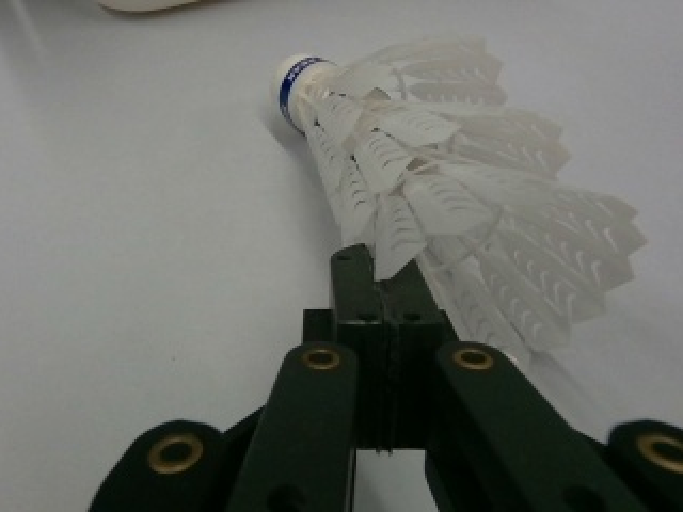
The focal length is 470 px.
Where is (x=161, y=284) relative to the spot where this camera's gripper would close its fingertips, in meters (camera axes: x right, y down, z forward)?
(-0.058, 0.002, 0.020)

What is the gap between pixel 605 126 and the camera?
19.0 centimetres

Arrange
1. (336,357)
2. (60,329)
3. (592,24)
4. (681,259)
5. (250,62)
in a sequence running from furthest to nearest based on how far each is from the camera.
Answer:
(592,24), (250,62), (681,259), (60,329), (336,357)

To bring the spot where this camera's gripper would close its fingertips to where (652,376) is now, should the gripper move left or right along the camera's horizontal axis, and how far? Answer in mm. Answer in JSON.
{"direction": "right", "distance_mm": 77}

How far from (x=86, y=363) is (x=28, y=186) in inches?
2.92

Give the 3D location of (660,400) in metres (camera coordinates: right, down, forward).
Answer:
(0.082, 0.037, 0.121)

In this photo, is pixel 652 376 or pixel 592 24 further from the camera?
pixel 592 24

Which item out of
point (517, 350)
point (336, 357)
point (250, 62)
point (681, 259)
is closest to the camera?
point (336, 357)

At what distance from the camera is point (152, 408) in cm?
11.1

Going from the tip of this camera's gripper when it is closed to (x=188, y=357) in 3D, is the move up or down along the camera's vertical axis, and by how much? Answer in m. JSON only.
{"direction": "down", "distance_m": 0.020}

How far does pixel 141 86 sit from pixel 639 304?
19.7 cm

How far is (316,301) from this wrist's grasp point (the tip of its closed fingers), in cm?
2.4

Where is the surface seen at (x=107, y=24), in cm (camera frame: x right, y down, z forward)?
(-11.2, -11.1, 21.8)

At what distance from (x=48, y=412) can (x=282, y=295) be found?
6.5 centimetres

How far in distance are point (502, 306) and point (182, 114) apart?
14.2 cm

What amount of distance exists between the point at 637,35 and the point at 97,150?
0.260 m

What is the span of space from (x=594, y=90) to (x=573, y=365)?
13.9 cm

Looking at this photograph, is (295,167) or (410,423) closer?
(410,423)

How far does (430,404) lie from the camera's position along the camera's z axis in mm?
71

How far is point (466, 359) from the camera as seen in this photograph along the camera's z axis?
0.070 metres

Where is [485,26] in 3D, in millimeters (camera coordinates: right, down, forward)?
(72, -116, 235)

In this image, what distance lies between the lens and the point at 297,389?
0.062 meters

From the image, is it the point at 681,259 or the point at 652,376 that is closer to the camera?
the point at 652,376

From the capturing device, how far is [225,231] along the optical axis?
0.478 feet

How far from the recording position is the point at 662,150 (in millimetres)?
183

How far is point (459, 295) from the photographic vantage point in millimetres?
101

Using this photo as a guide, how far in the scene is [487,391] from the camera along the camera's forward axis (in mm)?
62
